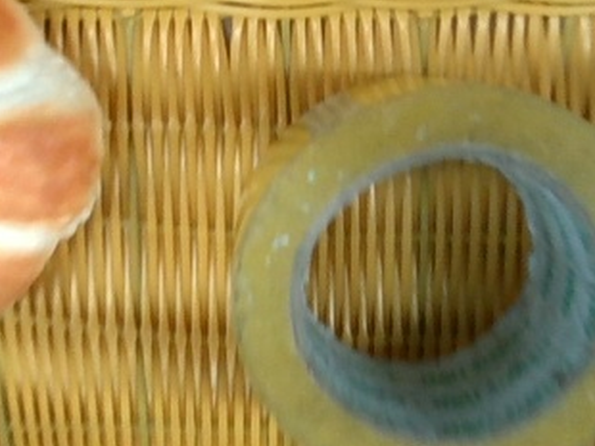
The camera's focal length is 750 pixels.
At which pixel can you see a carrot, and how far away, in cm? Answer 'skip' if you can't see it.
skip
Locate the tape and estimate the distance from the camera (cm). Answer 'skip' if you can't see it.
column 453, row 283, 24.5 cm
